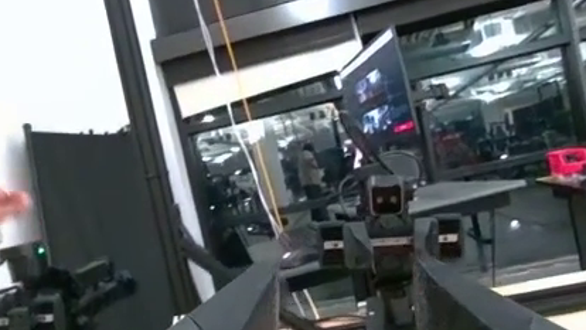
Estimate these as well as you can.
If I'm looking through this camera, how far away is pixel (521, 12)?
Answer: 370.3 cm, roughly.
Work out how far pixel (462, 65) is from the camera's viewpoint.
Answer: Depth: 383.6 cm.
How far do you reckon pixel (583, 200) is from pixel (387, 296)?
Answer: About 230.5 cm, straight-line.
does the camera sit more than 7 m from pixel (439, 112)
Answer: no
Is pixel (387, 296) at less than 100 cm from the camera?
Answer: yes
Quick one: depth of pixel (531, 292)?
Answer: I'd estimate 77.1 cm.
